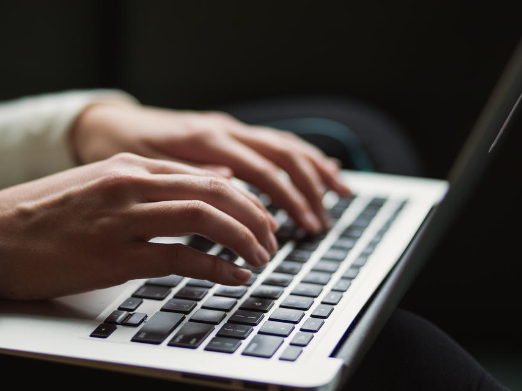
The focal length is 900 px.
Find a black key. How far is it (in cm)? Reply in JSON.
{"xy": [158, 327], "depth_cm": 49.3}
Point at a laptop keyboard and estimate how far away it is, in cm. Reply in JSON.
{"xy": [260, 297], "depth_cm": 52.6}
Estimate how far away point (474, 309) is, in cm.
71.3
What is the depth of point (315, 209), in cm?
65.8
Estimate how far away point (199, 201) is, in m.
0.52
